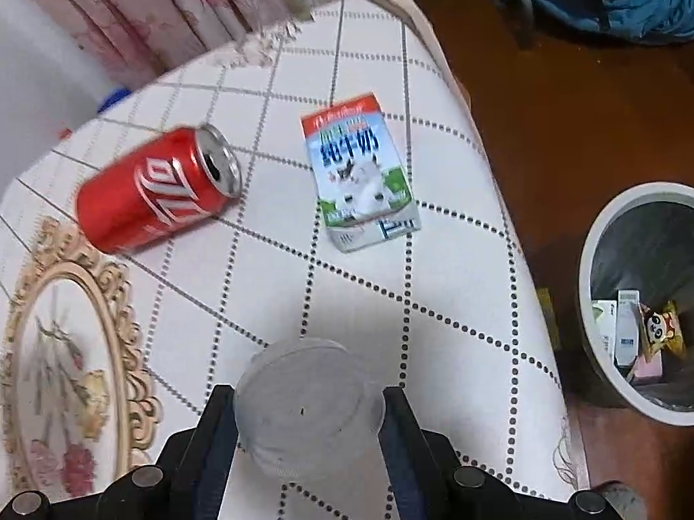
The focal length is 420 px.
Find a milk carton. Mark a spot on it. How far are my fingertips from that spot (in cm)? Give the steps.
Where the fingertips would meet: at (309, 406), depth ≈ 12.9 cm
Milk carton: at (364, 196), depth ≈ 20.5 cm
Forward = object depth - fingertip depth = 20.5 - 12.9 = 7.6 cm
Right of the fingertips ≈ 2.8 cm
Down from the fingertips ≈ -8.4 cm
Total distance = √(forward² + right² + down²) = √(7.6² + 2.8² + (-8.4)²) = 11.7 cm
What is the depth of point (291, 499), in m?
0.199
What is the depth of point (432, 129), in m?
0.241
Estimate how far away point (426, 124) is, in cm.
24.4
